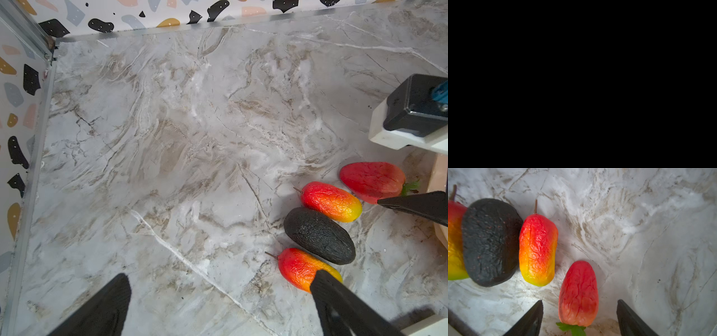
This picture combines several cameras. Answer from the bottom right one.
Along the gripper's pointing direction, how far is the fingertip plane from the red strawberry at 578,294?

0.5 inches forward.

